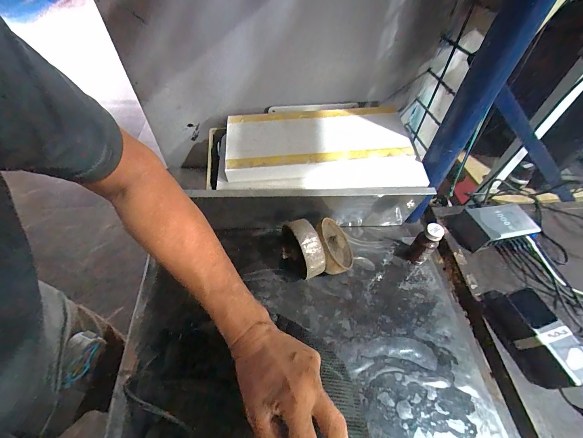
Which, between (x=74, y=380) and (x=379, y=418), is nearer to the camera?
(x=379, y=418)

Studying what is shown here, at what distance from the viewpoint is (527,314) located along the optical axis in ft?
1.350

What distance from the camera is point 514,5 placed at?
0.997ft

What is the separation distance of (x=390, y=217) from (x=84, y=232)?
164.1cm

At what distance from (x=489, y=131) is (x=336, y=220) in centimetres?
55.4

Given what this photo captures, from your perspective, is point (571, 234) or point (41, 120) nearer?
point (41, 120)

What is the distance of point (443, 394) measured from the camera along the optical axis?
1.295 feet

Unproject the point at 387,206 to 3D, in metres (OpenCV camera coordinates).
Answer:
(0.193, -0.025, 0.559)

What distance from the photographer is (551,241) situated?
20.83 inches

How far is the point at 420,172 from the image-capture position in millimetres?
458

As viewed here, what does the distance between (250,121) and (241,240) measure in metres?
0.222

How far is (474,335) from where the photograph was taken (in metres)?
0.456

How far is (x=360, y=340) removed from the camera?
43.8cm

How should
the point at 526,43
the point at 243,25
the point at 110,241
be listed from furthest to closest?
the point at 110,241 > the point at 243,25 > the point at 526,43

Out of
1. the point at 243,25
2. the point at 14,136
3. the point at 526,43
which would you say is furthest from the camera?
the point at 243,25

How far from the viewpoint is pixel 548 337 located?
39.2 cm

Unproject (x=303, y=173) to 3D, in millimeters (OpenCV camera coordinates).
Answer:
(18, -72, 439)

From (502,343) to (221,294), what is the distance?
17.11 inches

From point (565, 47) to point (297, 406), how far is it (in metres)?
0.609

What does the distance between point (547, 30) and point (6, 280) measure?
0.709m

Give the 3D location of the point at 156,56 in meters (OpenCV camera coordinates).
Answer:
(-0.219, -0.262, 0.451)

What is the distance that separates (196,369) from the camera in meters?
0.398
